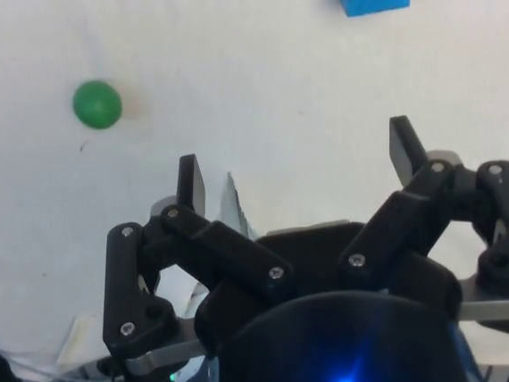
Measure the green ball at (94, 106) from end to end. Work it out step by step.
Actual size ≈ 4.2 cm
Edges: (81, 120), (114, 88)
Size in the image = sqrt((114 - 81)^2 + (120 - 88)^2) = 46 px
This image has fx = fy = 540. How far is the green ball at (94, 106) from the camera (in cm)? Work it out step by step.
Distance = focal length * actual size / size in the image = 540 * 4.2 / 46 = 49.3 cm
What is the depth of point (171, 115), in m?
0.546
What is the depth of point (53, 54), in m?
0.500
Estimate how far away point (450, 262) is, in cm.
70.9
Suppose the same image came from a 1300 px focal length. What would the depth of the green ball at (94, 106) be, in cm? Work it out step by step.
Distance = focal length * actual size / size in the image = 1300 * 4.2 / 46 = 118.7 cm
